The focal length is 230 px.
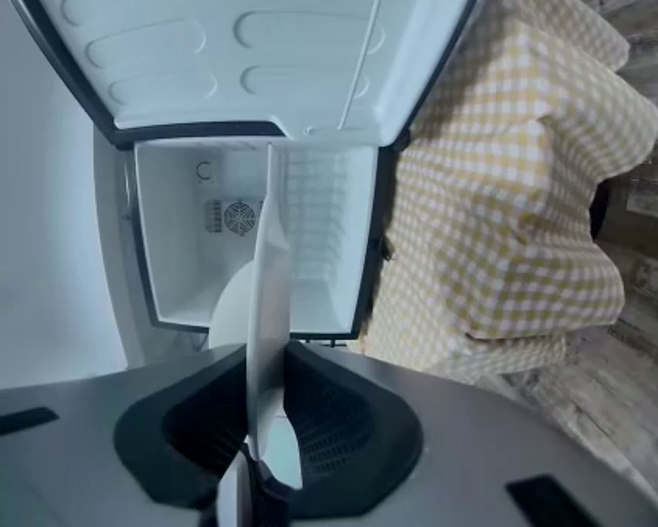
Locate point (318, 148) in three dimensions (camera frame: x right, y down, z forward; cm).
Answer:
(-1.4, -24.3, 47.2)

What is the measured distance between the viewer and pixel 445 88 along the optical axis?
0.814ft

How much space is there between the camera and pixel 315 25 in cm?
15.9

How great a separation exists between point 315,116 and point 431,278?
0.253 meters

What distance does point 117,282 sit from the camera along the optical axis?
126.8 cm

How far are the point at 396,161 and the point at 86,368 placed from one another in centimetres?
233.0

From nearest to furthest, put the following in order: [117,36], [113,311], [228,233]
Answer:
[117,36]
[228,233]
[113,311]

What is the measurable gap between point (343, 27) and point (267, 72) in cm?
9.4

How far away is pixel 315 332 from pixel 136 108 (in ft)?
1.653

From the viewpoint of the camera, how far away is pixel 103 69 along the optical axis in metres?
0.135

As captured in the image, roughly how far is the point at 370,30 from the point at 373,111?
0.352 ft

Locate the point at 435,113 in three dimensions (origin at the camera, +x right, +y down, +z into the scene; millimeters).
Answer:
(152, -193, 278)

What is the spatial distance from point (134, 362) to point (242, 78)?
7.217 feet

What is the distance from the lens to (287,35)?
165mm

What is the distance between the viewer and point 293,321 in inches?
19.71

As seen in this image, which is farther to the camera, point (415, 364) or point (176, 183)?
point (176, 183)

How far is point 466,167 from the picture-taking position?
24.2 cm

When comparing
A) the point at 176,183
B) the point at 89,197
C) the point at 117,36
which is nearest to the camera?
the point at 117,36

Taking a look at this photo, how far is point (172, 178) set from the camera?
40.6 centimetres

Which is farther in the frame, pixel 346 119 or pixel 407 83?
pixel 346 119

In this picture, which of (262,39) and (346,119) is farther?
(346,119)

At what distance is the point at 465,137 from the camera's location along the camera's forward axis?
237 millimetres

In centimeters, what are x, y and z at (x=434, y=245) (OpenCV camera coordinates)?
(13.9, -2.1, 31.2)
